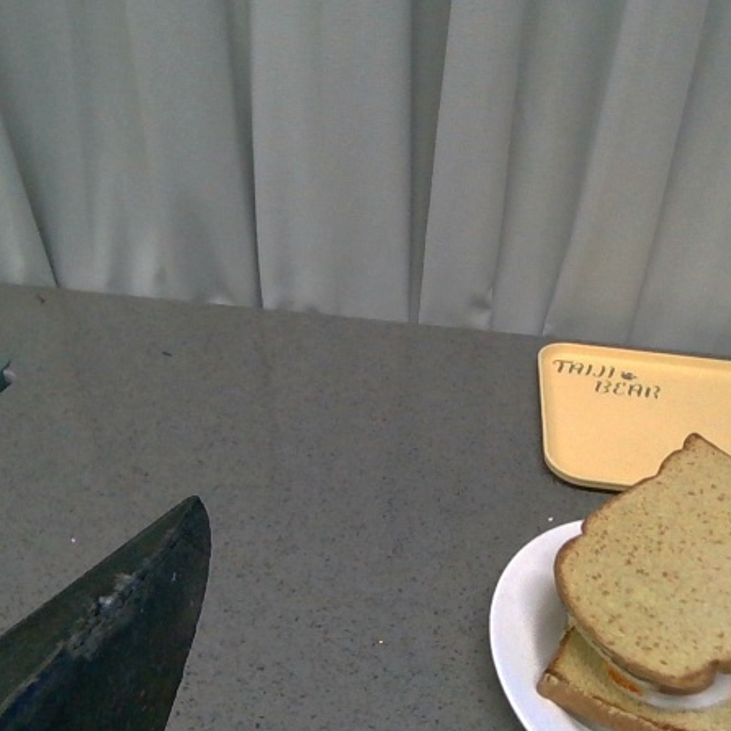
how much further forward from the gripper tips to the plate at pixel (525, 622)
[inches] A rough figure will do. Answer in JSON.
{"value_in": 7}

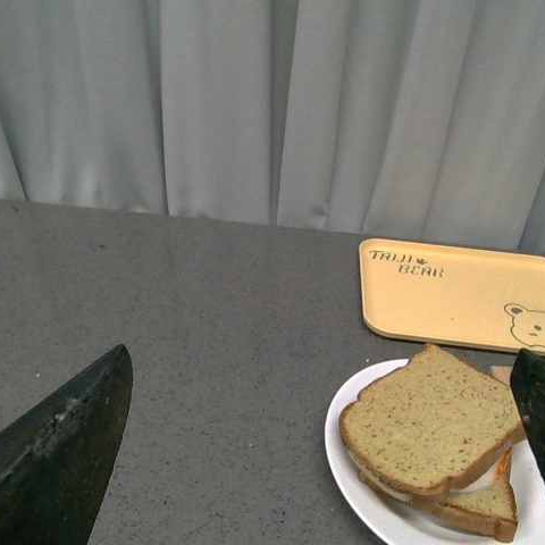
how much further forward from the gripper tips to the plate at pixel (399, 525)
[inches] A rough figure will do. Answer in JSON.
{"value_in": 4}

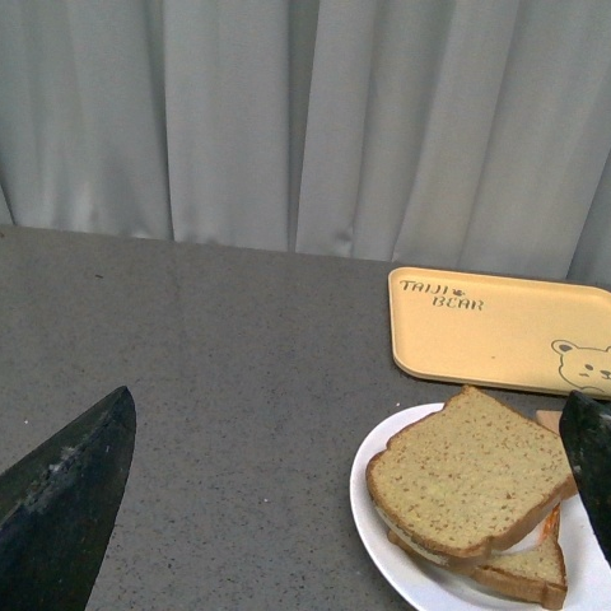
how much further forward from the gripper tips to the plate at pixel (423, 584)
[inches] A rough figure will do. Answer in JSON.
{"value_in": 4}

